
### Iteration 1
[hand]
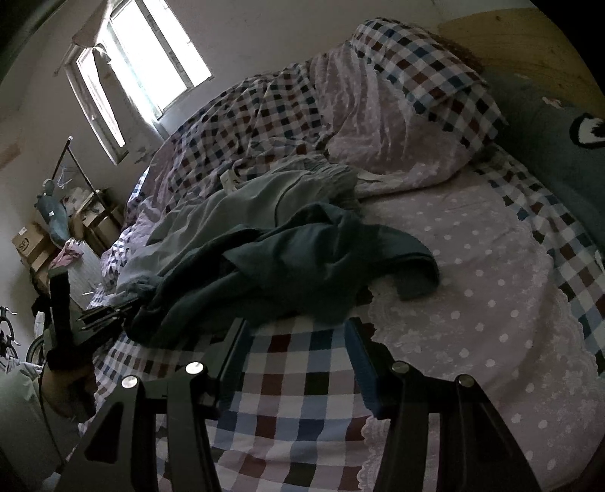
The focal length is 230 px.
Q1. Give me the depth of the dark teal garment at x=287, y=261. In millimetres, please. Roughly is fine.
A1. roughly 245 mm

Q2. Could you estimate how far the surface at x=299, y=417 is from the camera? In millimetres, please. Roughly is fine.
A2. roughly 183 mm

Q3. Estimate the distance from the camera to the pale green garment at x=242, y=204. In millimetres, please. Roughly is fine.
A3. roughly 404 mm

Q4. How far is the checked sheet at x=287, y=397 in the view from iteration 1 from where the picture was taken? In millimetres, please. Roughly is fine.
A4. roughly 203 mm

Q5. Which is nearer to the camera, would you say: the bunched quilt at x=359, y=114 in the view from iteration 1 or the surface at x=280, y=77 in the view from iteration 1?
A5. the bunched quilt at x=359, y=114 in the view from iteration 1


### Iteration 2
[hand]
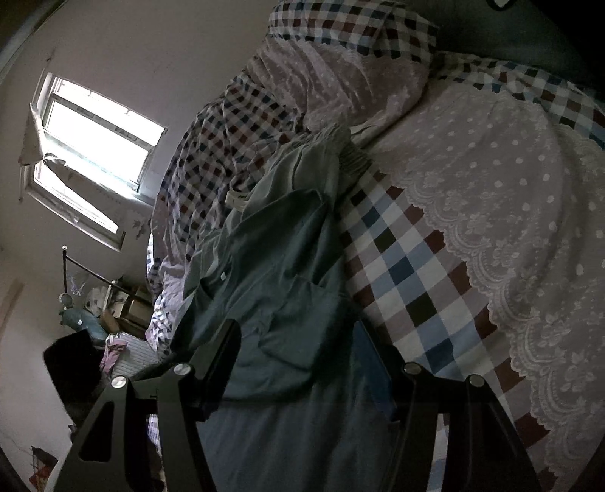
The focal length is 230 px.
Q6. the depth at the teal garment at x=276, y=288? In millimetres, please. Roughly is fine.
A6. roughly 346 mm

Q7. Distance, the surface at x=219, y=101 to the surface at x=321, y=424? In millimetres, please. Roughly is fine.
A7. roughly 902 mm

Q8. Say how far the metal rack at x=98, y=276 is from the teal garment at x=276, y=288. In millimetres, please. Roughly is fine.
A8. roughly 1587 mm

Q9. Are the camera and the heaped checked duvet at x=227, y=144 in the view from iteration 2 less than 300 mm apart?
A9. no


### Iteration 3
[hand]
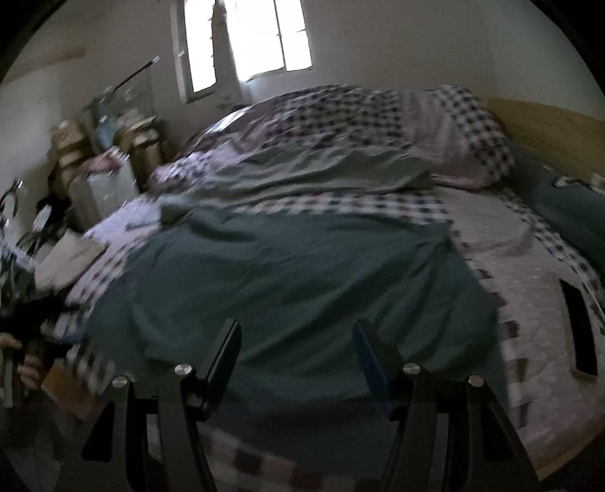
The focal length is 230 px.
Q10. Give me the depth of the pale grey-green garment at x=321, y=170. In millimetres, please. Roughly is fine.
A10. roughly 579 mm

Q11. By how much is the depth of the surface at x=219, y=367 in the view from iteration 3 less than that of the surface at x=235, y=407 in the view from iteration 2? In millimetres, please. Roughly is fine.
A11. 226 mm

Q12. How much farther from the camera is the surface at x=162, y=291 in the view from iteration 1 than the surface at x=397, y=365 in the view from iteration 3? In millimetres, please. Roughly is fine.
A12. 209 mm

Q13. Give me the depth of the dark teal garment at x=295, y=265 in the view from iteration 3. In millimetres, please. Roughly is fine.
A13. roughly 262 mm

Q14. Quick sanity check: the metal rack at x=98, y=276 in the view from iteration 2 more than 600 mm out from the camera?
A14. yes

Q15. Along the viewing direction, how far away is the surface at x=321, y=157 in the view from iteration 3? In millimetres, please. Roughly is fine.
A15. roughly 635 mm

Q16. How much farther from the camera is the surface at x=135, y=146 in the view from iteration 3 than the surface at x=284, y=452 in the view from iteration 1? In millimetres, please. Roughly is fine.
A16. 987 mm

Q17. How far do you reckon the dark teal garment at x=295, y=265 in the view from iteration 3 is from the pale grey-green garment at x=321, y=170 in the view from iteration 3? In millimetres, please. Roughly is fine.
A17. roughly 406 mm

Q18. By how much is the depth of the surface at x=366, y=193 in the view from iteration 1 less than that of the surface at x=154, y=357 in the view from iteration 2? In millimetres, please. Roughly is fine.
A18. 886 mm

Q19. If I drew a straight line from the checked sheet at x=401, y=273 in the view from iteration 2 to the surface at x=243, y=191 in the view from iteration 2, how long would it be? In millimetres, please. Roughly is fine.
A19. roughly 448 mm

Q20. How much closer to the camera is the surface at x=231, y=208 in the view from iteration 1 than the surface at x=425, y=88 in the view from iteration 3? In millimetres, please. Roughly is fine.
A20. 462 mm

